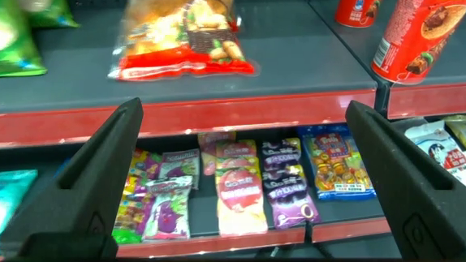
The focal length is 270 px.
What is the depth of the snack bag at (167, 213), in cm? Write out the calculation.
Real size ≈ 13.8 cm
Edge pixels: (166, 239), (169, 179)
Size in the image = √((169 - 166)² + (239 - 179)²) = 60 px
Distance from the camera = focal length × real size / size in the image = 270 × 13.8 / 60 = 62.1 cm
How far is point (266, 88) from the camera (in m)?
0.33
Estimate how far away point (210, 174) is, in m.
0.71
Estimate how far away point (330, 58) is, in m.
0.38
